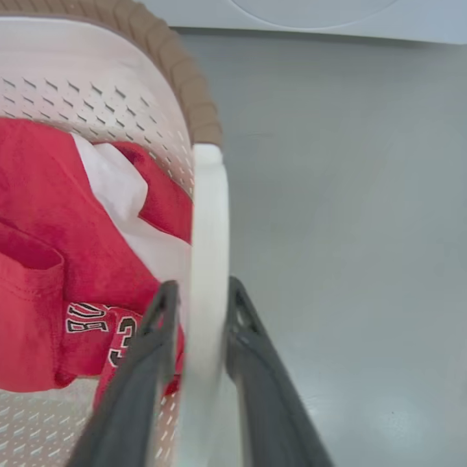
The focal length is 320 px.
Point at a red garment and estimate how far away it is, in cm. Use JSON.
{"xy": [20, 255], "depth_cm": 16.5}
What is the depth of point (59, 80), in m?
0.14
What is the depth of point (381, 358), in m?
0.25
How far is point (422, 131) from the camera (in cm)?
23.3
